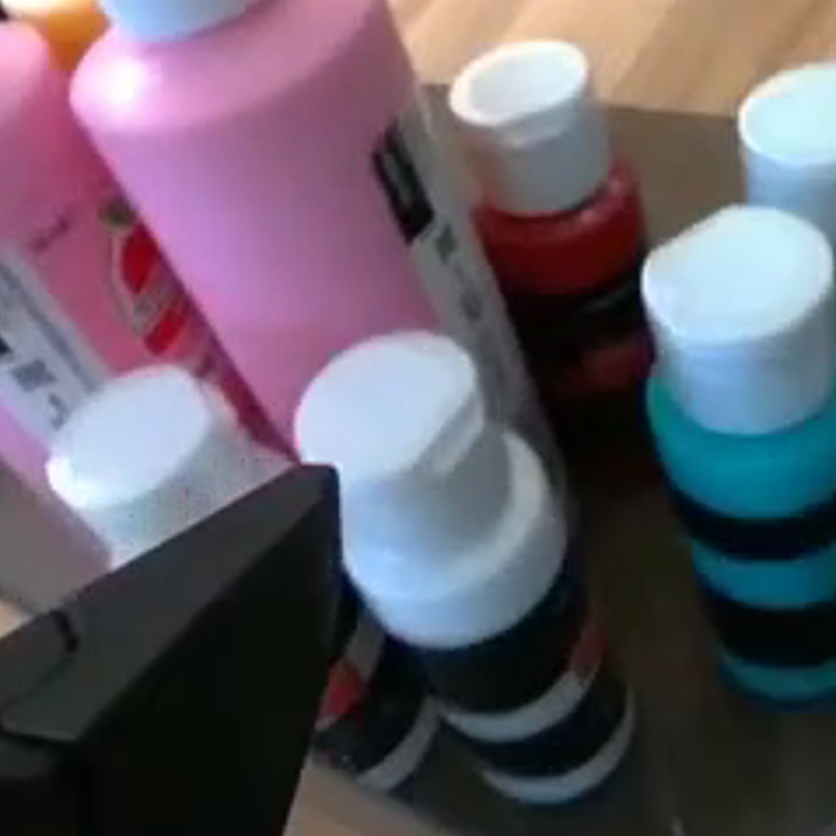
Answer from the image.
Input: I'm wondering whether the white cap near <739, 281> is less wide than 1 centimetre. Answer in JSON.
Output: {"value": false}
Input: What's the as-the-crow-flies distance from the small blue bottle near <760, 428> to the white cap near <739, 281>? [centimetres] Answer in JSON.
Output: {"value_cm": 2.3}
